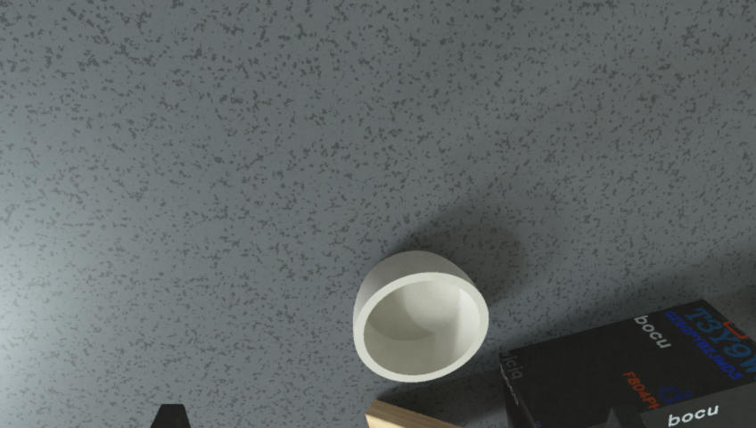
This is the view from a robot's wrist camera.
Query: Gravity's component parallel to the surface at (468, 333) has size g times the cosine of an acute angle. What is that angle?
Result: 4°
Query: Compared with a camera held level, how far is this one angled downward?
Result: 62°
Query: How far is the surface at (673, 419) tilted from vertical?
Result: 90°
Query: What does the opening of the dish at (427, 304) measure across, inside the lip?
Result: 49 mm
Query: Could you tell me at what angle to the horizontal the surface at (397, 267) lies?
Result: 84°
